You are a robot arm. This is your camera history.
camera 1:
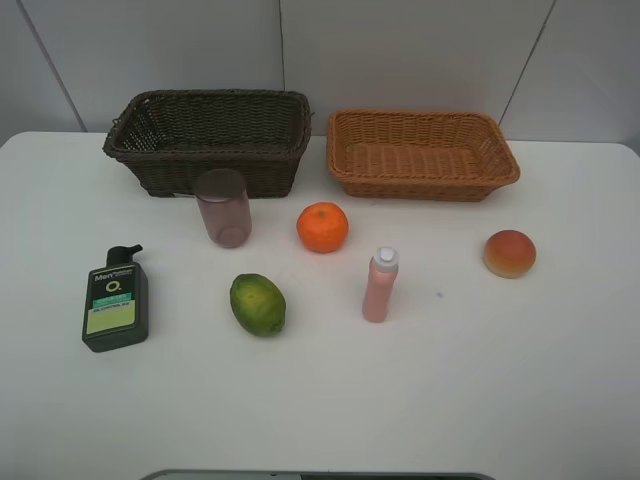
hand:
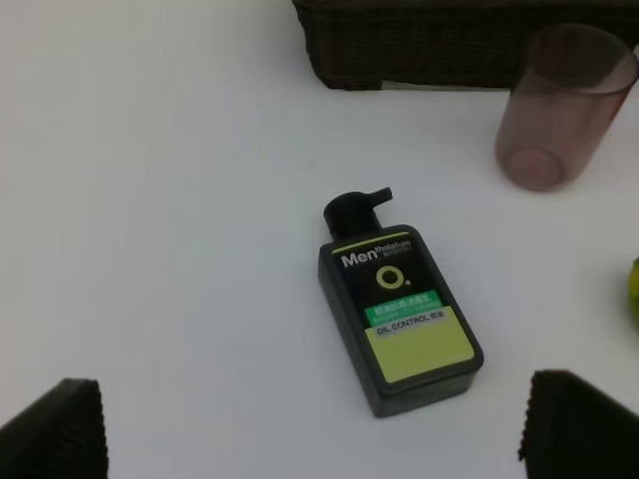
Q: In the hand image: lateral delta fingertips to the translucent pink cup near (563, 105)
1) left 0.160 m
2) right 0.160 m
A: 2)
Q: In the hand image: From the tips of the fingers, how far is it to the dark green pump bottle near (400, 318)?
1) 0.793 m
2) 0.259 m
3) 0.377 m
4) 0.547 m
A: 2)
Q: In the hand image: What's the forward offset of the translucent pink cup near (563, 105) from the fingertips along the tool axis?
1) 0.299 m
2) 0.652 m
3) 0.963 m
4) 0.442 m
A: 1)
